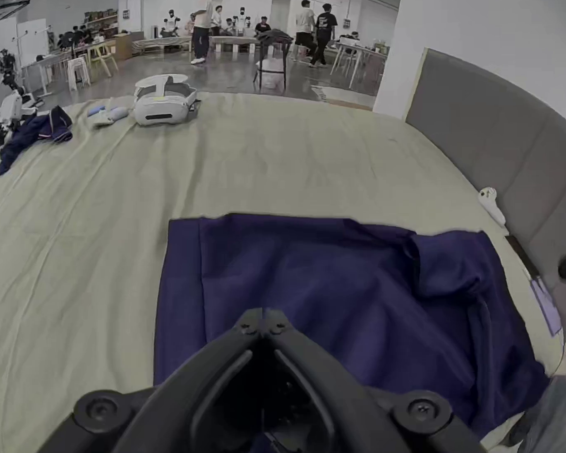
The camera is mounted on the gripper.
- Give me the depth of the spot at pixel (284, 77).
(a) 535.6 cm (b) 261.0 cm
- (b) 261.0 cm
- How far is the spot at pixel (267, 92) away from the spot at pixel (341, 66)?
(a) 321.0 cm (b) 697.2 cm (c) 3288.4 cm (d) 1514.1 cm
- (a) 321.0 cm
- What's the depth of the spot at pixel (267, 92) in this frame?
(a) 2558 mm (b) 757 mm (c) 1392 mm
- (a) 2558 mm
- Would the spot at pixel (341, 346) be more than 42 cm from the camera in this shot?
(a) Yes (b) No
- (b) No
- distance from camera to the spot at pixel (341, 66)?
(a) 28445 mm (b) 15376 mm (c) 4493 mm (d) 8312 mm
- (c) 4493 mm
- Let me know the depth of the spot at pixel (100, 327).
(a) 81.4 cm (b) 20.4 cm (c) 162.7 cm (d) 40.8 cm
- (b) 20.4 cm
